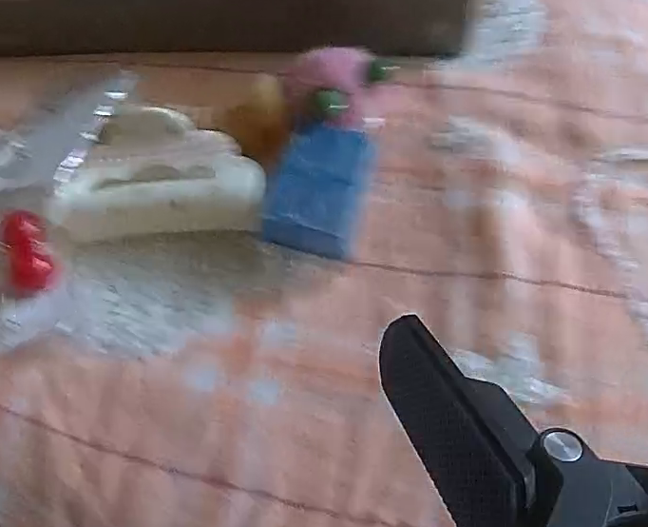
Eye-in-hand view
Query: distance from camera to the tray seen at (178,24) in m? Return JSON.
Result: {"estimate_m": 0.230}
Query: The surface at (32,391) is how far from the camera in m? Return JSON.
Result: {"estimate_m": 0.174}
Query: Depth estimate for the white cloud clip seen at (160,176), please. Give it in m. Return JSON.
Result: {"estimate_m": 0.194}
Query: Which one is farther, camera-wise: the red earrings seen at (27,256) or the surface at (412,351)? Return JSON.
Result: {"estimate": "red earrings seen at (27,256)"}
